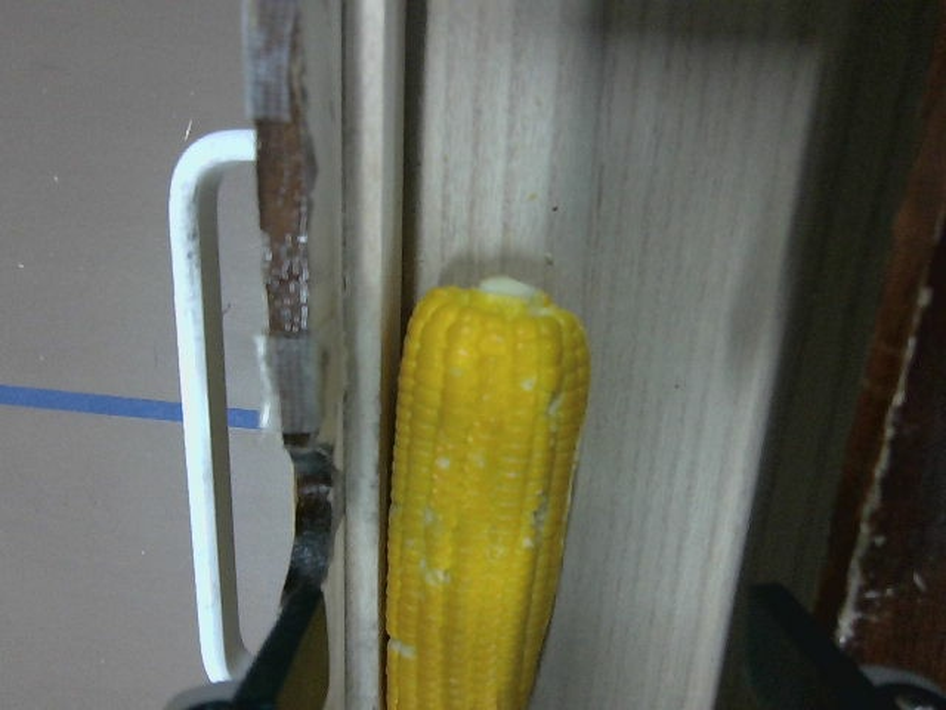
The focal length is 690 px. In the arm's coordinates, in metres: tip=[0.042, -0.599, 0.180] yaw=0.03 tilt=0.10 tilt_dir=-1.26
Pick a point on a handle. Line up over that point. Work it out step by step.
Handle: pixel (218, 151)
Going straight down, the gripper lands at: (523, 567)
Offset right in the image: about -0.073 m
Offset up in the image: about 0.105 m
Image right, in the arm's axes = (cos(yaw), sin(yaw)) = (cos(0.03), sin(0.03)) = (1.000, 0.030)
Image up, in the arm's axes = (-sin(yaw), cos(yaw)) = (-0.030, 1.000)
Move = offset right * image right + offset up * image up = -0.073 * (1.000, 0.030) + 0.105 * (-0.030, 1.000) = (-0.076, 0.103) m
New position = tip + move = (0.042, -0.599) + (-0.076, 0.103) = (-0.034, -0.496) m
Length of the move = sqrt((-0.076)^2 + 0.103^2) = 0.128 m
Lined up before moving (within 0.02 m)? 0.128 >= 0.02, so no
